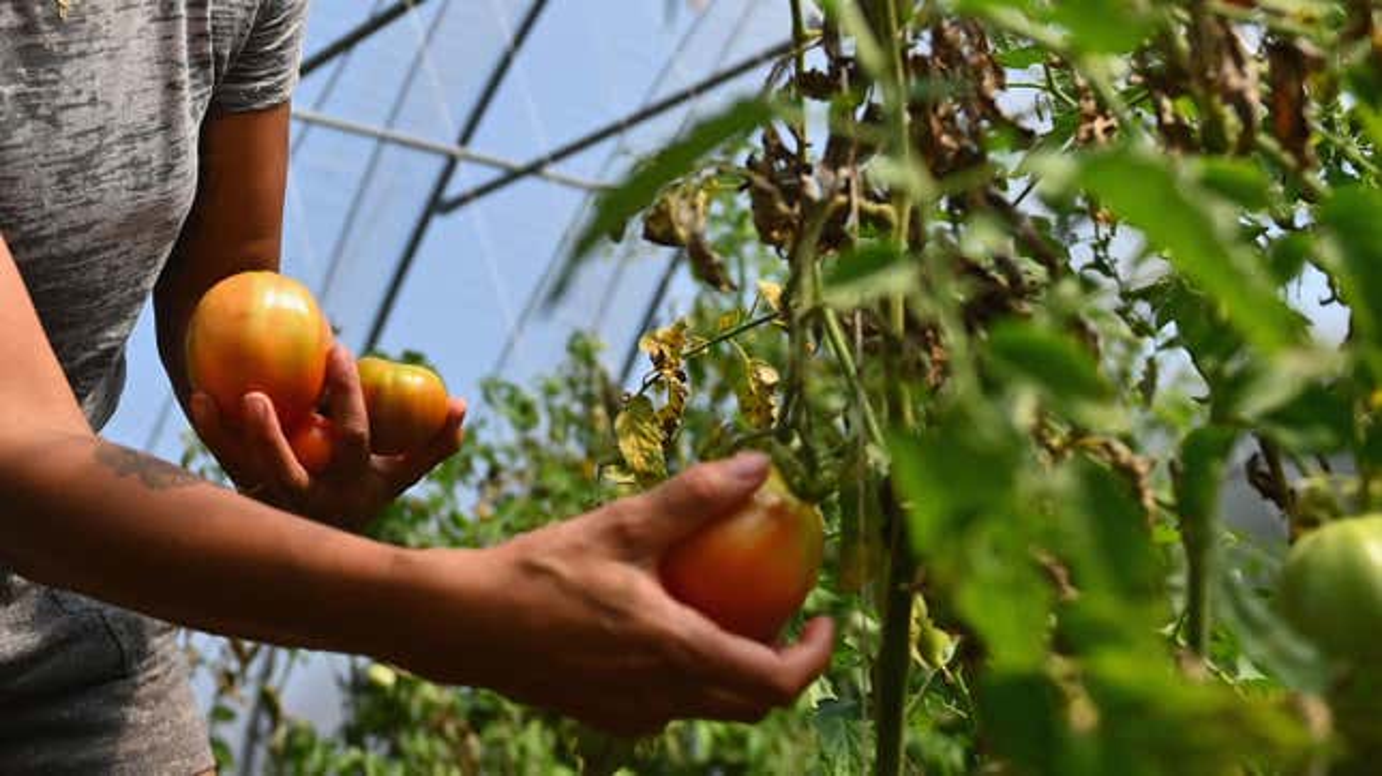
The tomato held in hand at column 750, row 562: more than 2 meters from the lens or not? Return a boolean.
false

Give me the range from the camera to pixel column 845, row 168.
1.214 meters

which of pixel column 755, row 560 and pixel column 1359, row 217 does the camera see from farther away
pixel column 755, row 560

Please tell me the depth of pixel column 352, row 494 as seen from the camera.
1.747 meters

